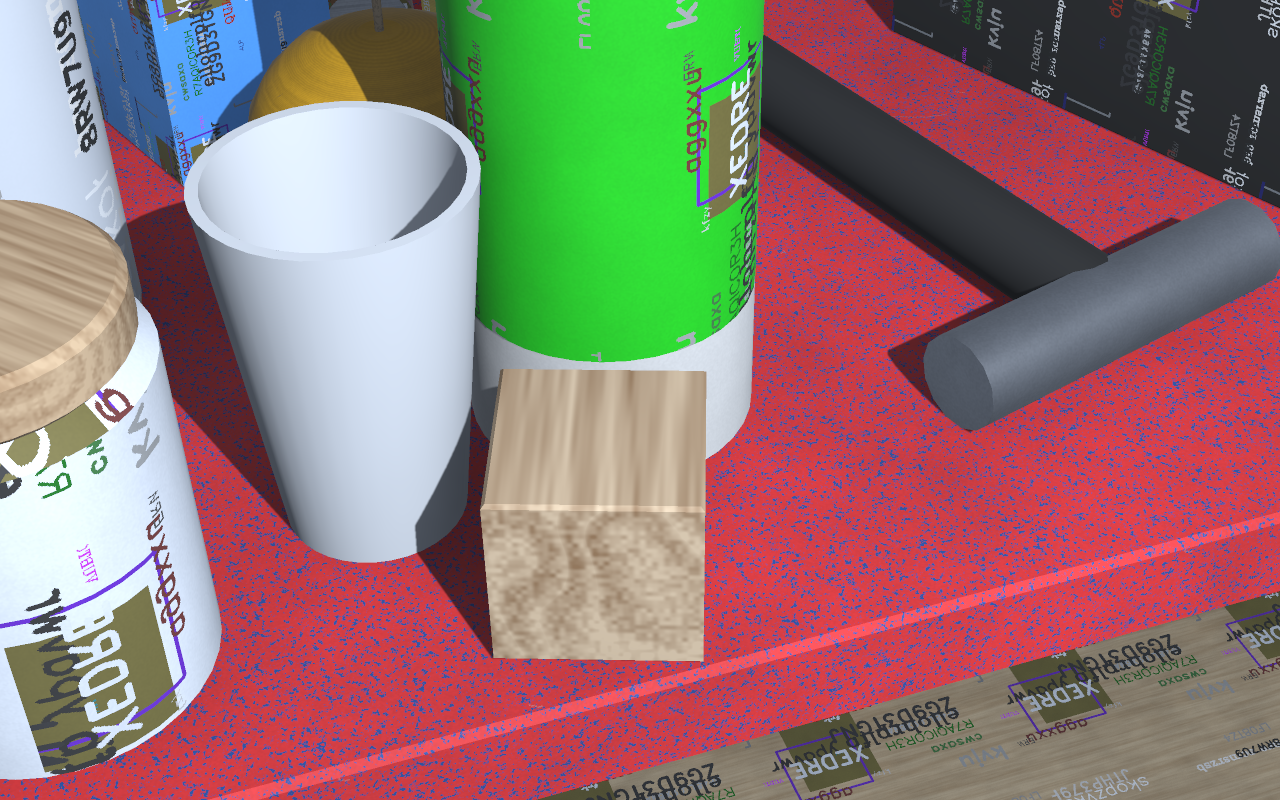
Operator: Is it the hammer at x=1016, y=252 or pixel x=504, y=213 that's closer to the camera?
Robot: Pixel x=504, y=213, by the look of it.
Operator: how far apart the hammer at x=1016, y=252 and the cube at x=596, y=515
No need to be exact.
Robot: About 177 millimetres, straight-line.
Operator: how far behind the cube at x=596, y=515, depth-wise, is pixel x=946, y=177? No need to be exact.
Robot: My estimate is 141 millimetres.
Operator: Depth to pixel x=681, y=600, please. No need to be exact.
Robot: 420 millimetres.
Operator: Find the real distance, not the image one, between pixel x=717, y=177 and the cup at x=351, y=320. No need to be exact.
Robot: Somewhere around 93 millimetres.
Operator: Would you say the cup at x=351, y=320 lies more than 700 millimetres from where the camera is?
Robot: no
Operator: Roughly how far is pixel x=497, y=653 from pixel x=504, y=213 in the actual scene? No need to be exact.
Robot: Somewhere around 102 millimetres.
Operator: Has pixel x=717, y=177 got more than 590 millimetres of space between it and the camera?
Robot: no
